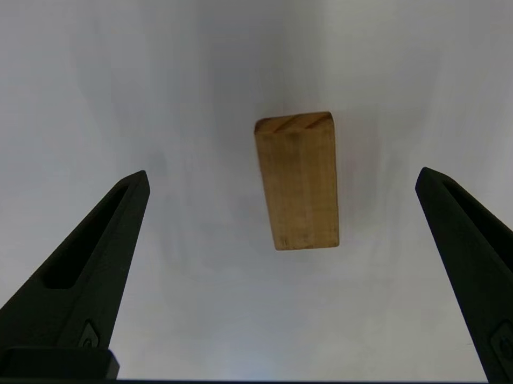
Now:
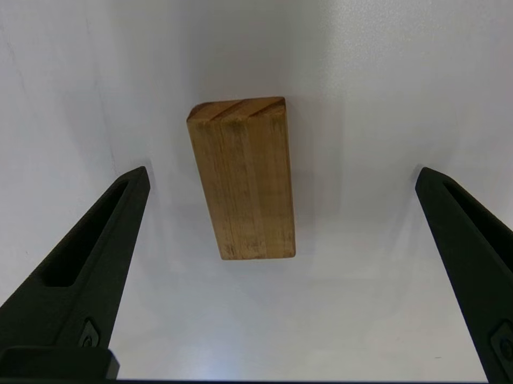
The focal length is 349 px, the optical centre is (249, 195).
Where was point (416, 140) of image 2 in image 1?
[444, 149]
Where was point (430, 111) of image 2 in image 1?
[455, 124]
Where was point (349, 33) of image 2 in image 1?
[385, 65]
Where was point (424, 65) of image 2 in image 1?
[449, 87]
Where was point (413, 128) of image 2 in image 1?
[441, 139]
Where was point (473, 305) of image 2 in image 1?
on the gripper
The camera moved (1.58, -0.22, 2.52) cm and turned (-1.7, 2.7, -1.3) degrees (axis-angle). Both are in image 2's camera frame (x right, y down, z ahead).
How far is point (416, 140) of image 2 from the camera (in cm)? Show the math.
Same point in image 1: (444, 149)
Lens distortion: small
With the camera's turn undone = (444, 149) rotated by (1.7, -2.7, 1.3) degrees = (425, 144)
Parallax in x = 425 - 416 = 9 px, too small to triangulate
Depth by eye: about 13.0 cm
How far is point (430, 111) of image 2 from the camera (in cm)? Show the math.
Same point in image 1: (455, 124)
Lens distortion: small
With the camera's turn undone = (455, 124) rotated by (1.7, -2.7, 1.3) degrees = (436, 120)
Parallax in y = 120 - 111 = 9 px, too small to triangulate
Depth by eye: about 12.3 cm
